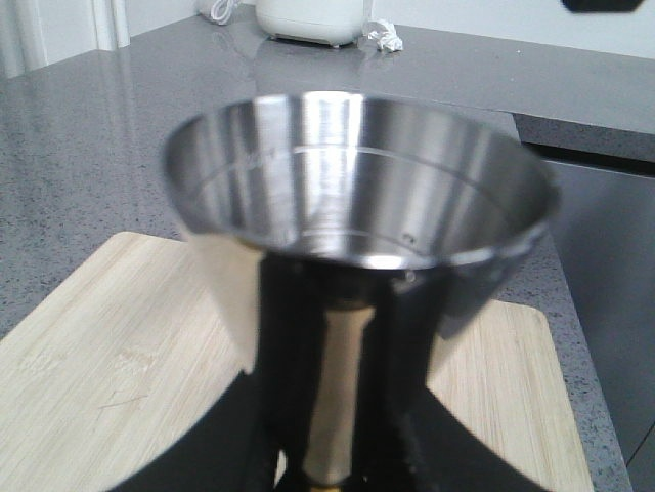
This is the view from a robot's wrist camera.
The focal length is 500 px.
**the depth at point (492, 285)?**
6.8 centimeters

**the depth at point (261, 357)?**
7.0 centimeters

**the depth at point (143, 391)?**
23.1 centimeters

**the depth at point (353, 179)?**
11.9 centimeters

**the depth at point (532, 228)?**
8.8 centimeters

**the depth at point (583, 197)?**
71.4 centimeters

